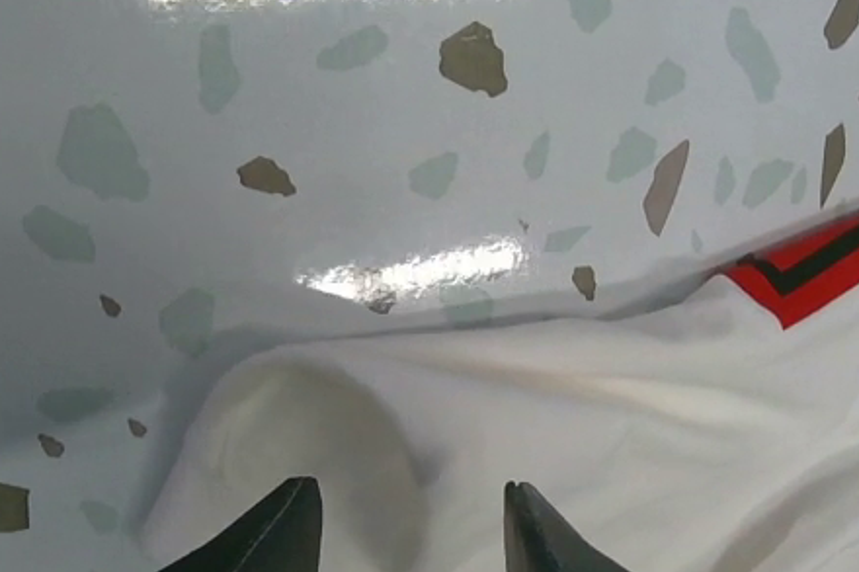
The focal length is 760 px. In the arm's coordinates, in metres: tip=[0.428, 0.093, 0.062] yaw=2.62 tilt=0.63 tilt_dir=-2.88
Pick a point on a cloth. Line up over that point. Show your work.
Cloth: at (815, 448)
Spot straight below the gripper: (326, 397)
Error right in the image ≈ 0.208 m
Error up in the image ≈ -0.072 m
Image right, in the arm's axes = (cos(yaw), sin(yaw)) = (cos(2.62), sin(2.62)) = (-0.867, 0.498)
Image up, in the arm's axes = (-sin(yaw), cos(yaw)) = (-0.498, -0.867)
Move = error right · image right + error up · image up = 0.208 · (-0.867, 0.498) + (-0.072) · (-0.498, -0.867) = (-0.144, 0.166) m
New position = tip + move = (0.428, 0.093) + (-0.144, 0.166) = (0.284, 0.259) m
Length of the move = √((-0.144)² + 0.166²) = 0.220 m
Lined up already (within 0.02 m)? 0.220 ≥ 0.02, so no
